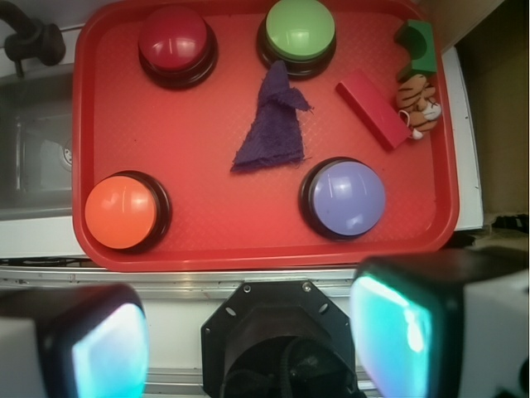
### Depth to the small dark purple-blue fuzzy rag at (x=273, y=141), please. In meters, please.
0.281

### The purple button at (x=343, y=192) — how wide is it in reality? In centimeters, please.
8.1

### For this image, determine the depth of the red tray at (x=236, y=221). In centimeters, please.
29.2

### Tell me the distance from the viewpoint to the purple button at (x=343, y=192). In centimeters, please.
26.0

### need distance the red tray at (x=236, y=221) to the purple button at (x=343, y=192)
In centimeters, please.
11.2

